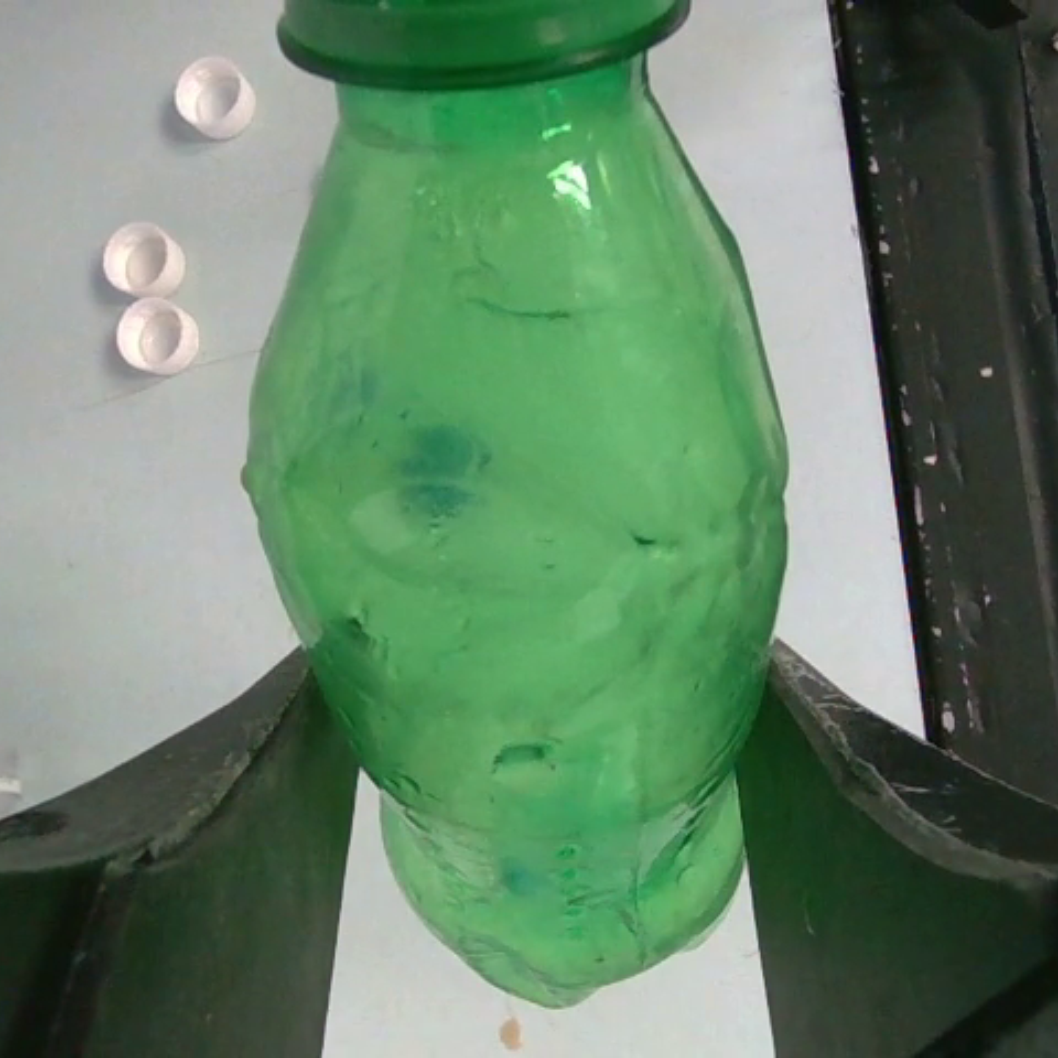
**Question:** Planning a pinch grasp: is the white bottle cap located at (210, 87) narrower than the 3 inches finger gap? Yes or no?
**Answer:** yes

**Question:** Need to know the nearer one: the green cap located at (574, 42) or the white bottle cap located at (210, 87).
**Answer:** the green cap

